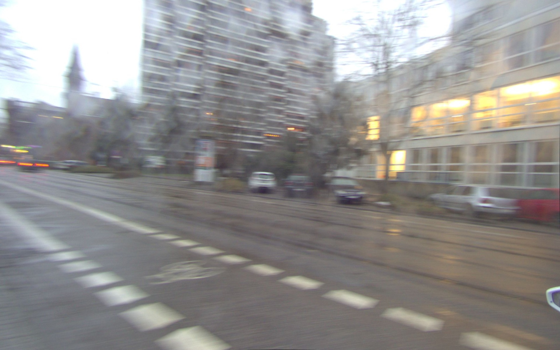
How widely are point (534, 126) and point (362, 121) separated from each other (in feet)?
33.8

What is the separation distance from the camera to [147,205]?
982cm

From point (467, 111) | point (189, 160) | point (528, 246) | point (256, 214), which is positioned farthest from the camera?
point (189, 160)

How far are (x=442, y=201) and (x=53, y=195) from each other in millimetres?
17069

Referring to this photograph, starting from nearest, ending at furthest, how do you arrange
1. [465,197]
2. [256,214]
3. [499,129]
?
[256,214] → [465,197] → [499,129]

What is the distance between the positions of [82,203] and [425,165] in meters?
27.3

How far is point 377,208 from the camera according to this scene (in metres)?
13.3

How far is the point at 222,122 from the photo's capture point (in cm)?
2432

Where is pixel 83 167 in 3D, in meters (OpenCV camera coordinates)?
(-28.34, -1.30, 40.99)

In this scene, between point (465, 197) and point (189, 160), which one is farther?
point (189, 160)

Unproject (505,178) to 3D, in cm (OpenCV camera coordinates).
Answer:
(1480, 7, 1901)

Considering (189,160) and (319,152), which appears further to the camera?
(189,160)

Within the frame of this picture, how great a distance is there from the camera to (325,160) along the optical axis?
73.9ft

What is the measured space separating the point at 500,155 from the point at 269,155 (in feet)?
65.8

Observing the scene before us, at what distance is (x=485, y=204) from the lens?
11.6 meters

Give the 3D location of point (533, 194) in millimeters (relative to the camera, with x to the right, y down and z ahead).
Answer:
(10272, 687, 11739)

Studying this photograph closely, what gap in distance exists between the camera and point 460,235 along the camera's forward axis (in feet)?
24.5

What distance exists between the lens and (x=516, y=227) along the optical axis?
9767mm

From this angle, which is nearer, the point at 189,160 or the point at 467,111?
the point at 467,111

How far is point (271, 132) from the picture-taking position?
2611 inches

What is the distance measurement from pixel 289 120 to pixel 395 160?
130 ft

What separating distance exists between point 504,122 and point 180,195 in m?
21.4

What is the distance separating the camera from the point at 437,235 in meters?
7.12
